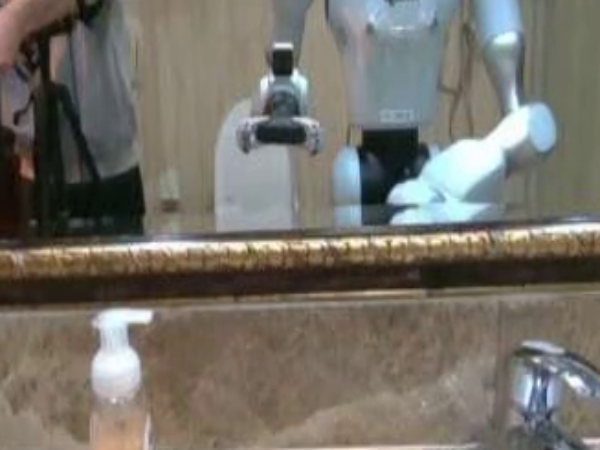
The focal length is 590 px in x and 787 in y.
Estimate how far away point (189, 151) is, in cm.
275.3
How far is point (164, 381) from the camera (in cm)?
58.4
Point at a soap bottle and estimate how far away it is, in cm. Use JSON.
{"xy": [122, 423], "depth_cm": 47.6}
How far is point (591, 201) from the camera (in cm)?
189.4
